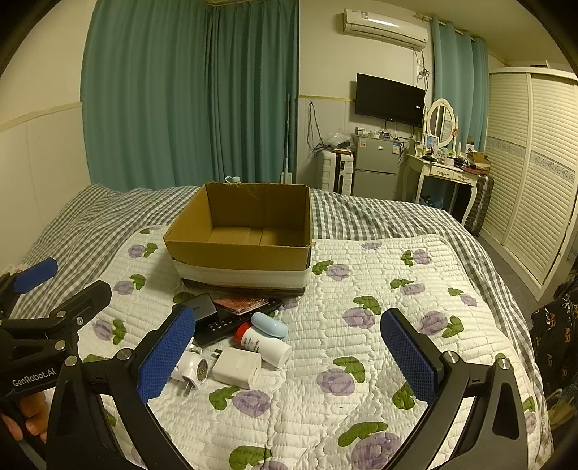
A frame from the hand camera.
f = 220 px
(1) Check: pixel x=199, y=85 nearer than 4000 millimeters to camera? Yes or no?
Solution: Yes.
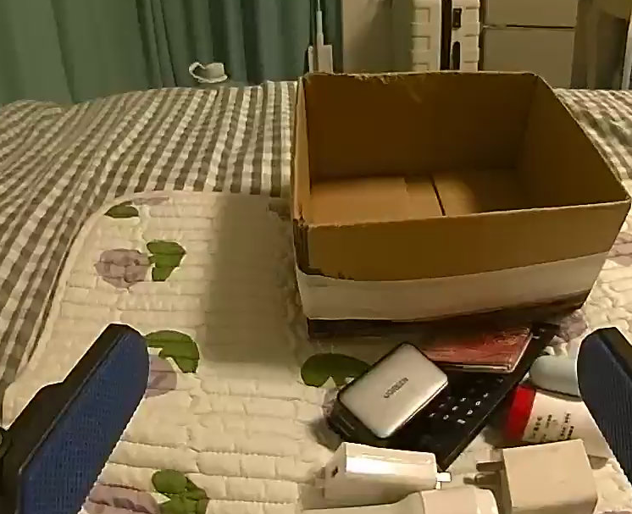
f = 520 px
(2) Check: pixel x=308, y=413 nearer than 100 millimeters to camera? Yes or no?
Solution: No.
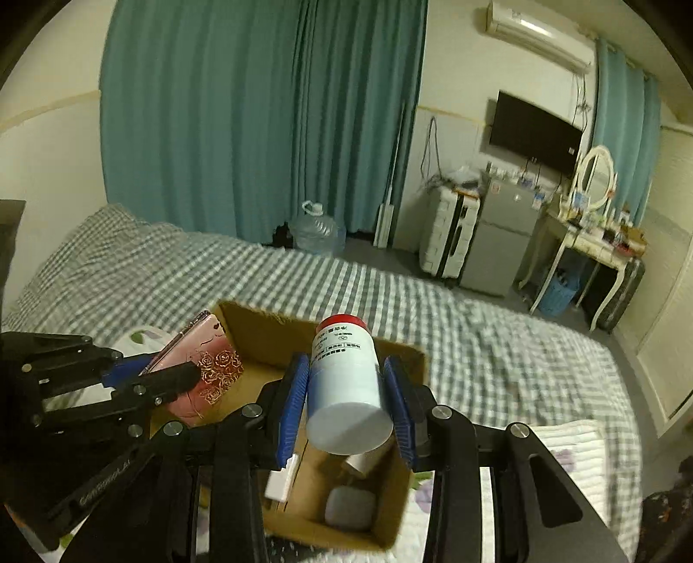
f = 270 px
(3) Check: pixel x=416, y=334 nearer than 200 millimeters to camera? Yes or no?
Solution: No.
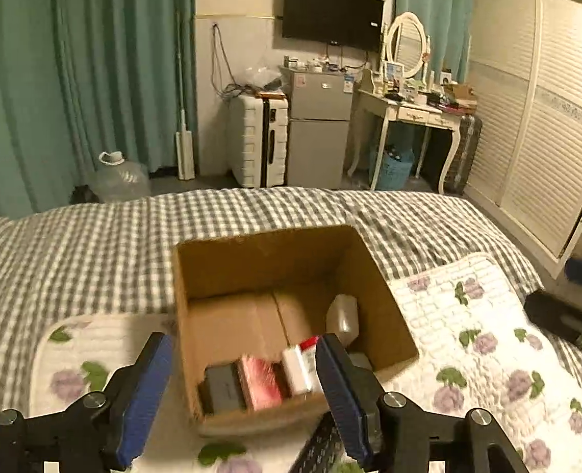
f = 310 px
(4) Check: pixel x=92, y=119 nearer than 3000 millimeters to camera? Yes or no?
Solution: Yes.
